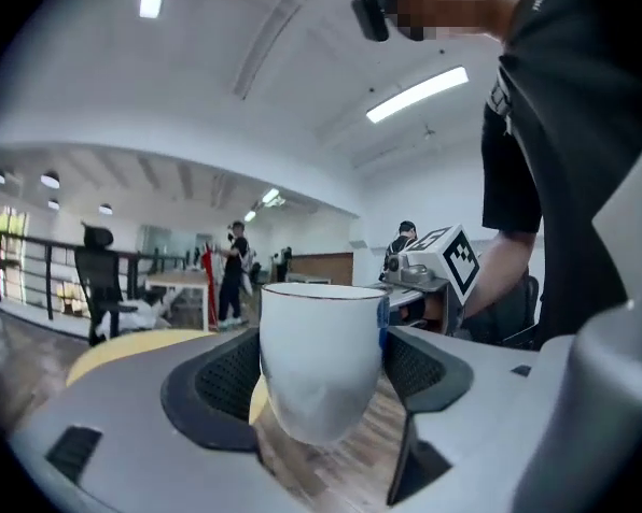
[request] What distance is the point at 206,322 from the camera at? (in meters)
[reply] It's about 1.71 m away.
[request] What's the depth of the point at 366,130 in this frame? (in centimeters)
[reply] Around 244 cm.
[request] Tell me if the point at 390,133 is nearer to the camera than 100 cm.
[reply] No.
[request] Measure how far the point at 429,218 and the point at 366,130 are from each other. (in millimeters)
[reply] Just about 1958 mm.
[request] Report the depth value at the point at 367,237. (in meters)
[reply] Maybe 3.26 m.
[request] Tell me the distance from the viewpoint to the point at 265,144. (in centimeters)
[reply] Maybe 211 cm.
